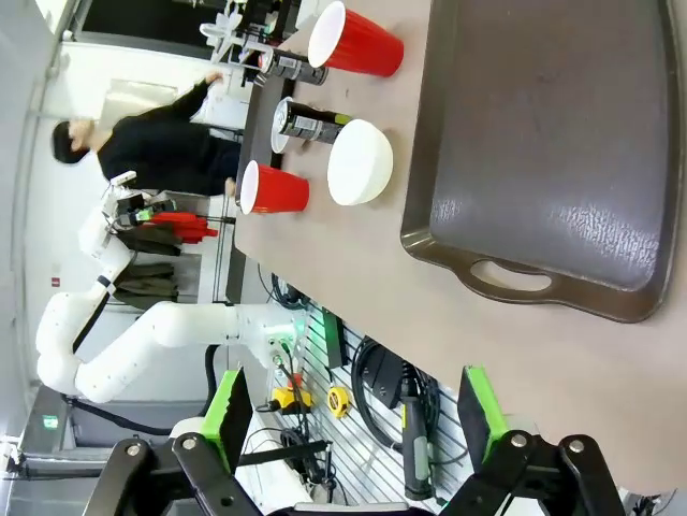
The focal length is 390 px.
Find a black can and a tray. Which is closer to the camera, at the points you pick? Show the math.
Black can: at (298, 120), depth ≈ 53.9 cm
Tray: at (547, 163), depth ≈ 29.2 cm
Depths: 29.2 < 53.9
Answer: tray
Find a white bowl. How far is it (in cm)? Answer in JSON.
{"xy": [361, 158], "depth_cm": 46.6}
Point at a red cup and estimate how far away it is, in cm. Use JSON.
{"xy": [347, 42], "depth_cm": 42.4}
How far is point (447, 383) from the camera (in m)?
0.387
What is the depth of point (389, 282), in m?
0.486
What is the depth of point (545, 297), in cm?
27.0
